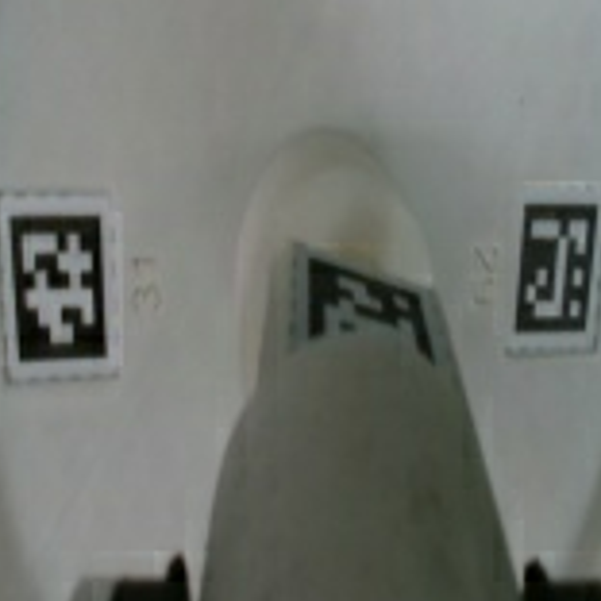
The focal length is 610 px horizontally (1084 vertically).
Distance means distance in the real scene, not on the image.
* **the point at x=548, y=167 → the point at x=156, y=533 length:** 4.5 inches.
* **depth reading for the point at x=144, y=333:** 5.9 inches.
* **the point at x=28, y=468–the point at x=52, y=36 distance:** 2.3 inches.
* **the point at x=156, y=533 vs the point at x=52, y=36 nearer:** The point at x=52, y=36.
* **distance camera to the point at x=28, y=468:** 5.9 inches.
